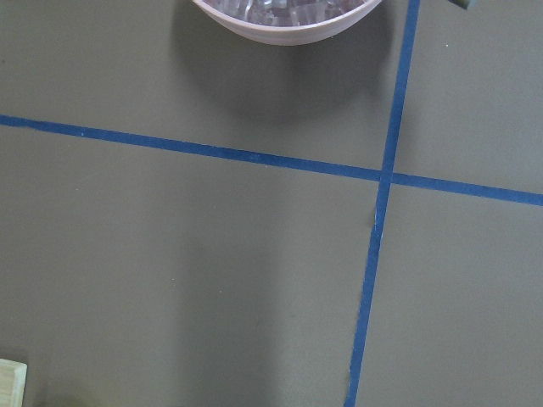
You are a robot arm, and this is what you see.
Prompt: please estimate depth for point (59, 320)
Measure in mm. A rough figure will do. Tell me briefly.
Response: I'd say 377 mm.

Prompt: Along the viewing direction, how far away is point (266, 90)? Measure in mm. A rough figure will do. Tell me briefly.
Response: It's 365 mm away.

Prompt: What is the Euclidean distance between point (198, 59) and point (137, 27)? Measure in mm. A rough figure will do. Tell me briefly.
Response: It comes to 69 mm.

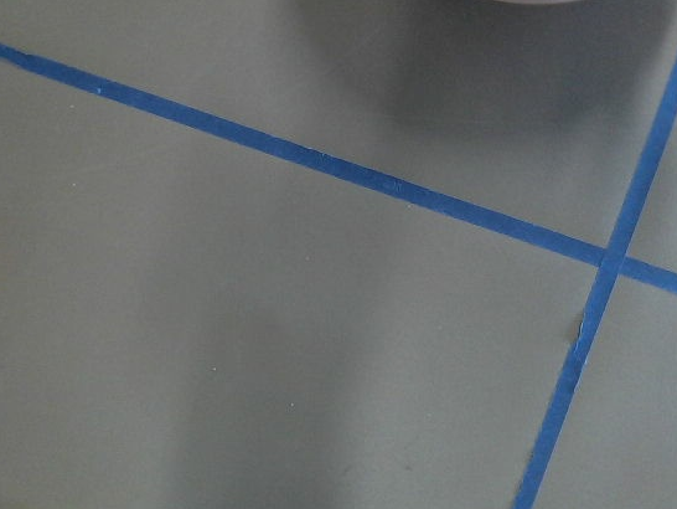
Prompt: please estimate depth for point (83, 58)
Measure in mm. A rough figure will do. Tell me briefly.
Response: I'd say 315 mm.

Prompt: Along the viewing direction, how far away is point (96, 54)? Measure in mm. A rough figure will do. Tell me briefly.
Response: It's 315 mm away.

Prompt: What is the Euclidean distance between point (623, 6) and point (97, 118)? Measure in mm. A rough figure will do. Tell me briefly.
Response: It comes to 286 mm.

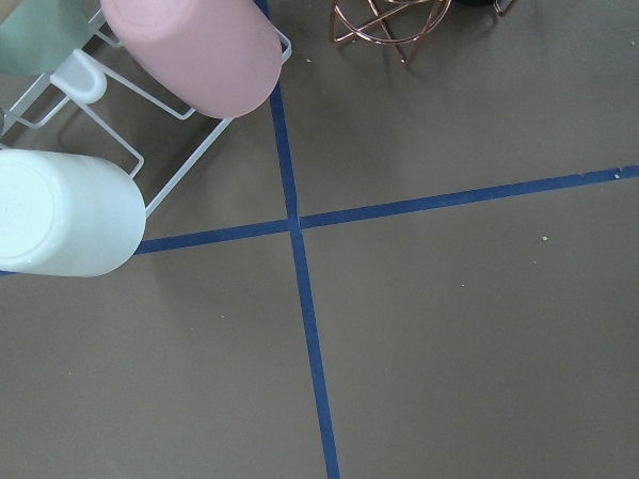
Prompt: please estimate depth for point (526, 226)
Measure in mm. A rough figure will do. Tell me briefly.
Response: I'd say 395 mm.

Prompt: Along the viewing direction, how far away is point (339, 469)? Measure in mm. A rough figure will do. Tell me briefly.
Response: It's 390 mm away.

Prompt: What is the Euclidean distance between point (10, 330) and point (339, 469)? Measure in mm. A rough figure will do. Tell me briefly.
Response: It comes to 280 mm.

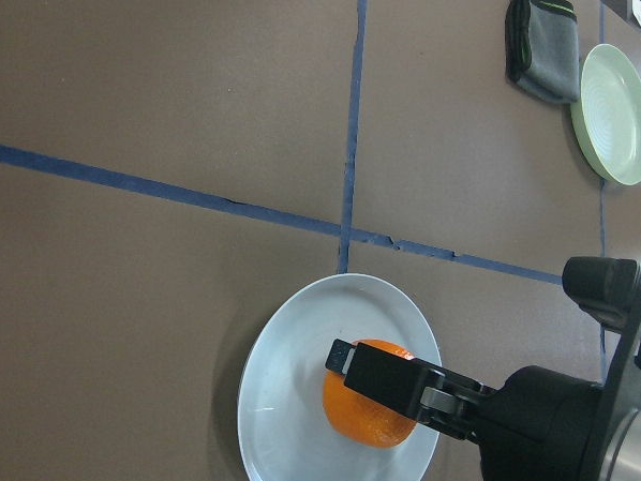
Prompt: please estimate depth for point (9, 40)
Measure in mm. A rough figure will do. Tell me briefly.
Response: I'd say 287 mm.

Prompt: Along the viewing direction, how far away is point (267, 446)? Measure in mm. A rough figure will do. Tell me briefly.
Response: It's 346 mm away.

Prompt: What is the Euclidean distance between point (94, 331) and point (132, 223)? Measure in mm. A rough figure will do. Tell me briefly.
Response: It comes to 69 mm.

